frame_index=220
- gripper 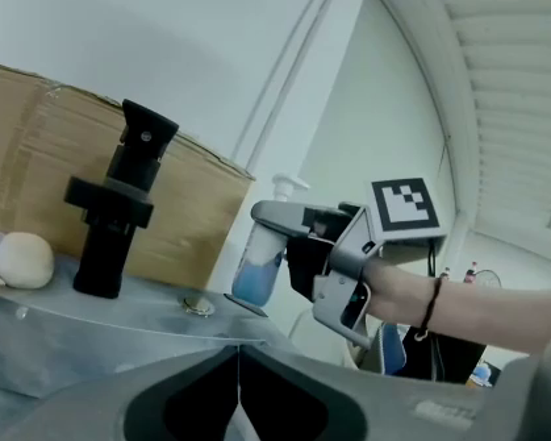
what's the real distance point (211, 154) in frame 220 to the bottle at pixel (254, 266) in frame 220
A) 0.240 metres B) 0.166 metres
B) 0.166 metres

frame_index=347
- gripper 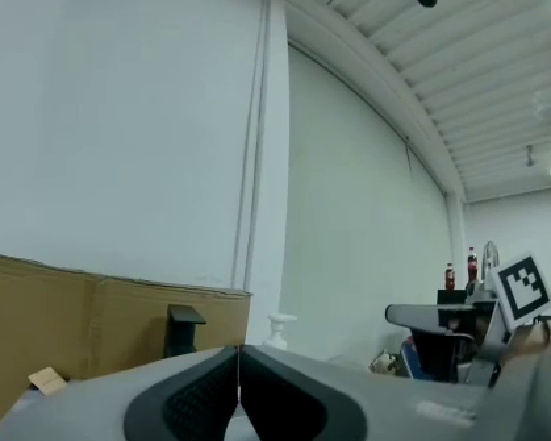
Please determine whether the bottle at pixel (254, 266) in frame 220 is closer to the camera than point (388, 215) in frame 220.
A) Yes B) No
B) No

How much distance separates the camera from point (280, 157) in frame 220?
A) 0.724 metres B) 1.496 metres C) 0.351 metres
C) 0.351 metres

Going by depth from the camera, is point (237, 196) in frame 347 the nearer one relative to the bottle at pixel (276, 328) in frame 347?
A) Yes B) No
B) No

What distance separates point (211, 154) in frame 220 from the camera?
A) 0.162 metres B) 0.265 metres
B) 0.265 metres

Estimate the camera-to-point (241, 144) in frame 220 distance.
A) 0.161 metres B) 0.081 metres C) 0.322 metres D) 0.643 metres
C) 0.322 metres

